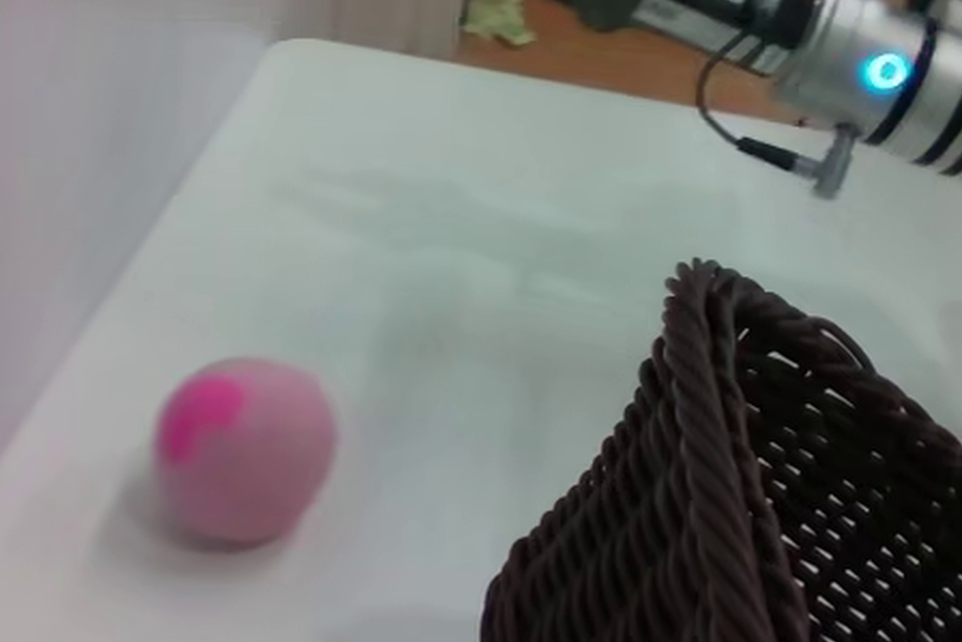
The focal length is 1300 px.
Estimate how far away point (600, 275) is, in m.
0.665
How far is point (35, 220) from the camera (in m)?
0.478
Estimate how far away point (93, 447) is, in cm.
50.2
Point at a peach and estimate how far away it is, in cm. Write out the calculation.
Location: (243, 451)
Endpoints: (229, 547), (256, 360)
Apparent span = √((256 − 229)² + (547 − 360)²) = 189 px
True span ≈ 6.6 cm
Depth = focal length × true span / apparent span = 1300 × 6.6 / 189 = 45.4 cm
